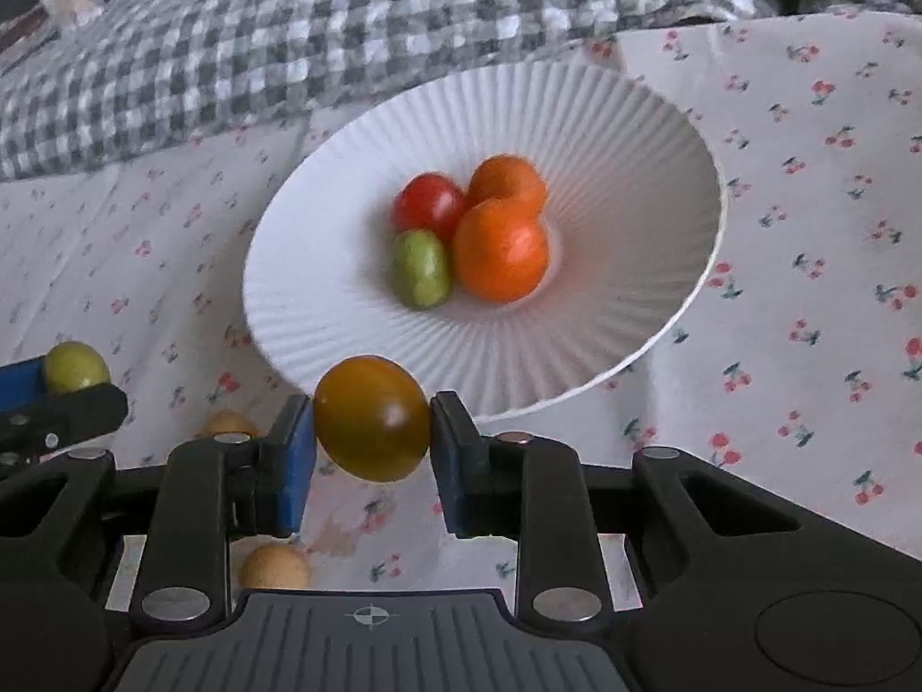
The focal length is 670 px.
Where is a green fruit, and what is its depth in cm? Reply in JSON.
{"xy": [418, 257], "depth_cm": 27.8}
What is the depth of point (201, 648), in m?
0.050
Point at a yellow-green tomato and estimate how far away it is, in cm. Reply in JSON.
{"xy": [369, 406], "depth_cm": 13.1}
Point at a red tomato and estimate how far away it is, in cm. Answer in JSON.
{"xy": [434, 205], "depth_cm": 29.5}
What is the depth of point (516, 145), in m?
0.326
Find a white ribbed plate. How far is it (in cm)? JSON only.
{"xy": [638, 205], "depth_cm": 26.8}
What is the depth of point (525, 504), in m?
0.077
